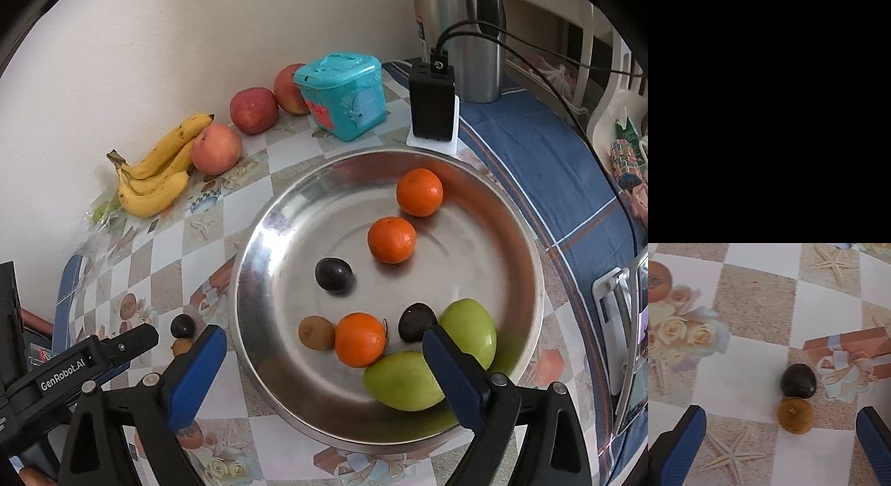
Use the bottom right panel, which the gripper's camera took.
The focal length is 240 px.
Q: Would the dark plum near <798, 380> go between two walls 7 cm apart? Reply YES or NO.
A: YES
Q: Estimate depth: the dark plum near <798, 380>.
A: The dark plum near <798, 380> sits about 16.6 cm away.
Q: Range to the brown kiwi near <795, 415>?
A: I'd say 15.6 cm.
